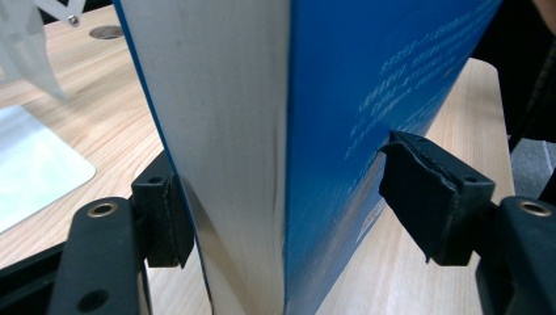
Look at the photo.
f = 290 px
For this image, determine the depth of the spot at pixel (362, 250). 19.3 centimetres or so.
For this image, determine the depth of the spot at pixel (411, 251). 19.5 centimetres or so.
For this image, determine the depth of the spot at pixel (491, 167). 26.2 centimetres or so.
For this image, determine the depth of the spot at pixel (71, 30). 39.2 centimetres or so.
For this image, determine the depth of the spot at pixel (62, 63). 33.0 centimetres or so.
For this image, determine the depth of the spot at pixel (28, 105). 27.1 centimetres or so.
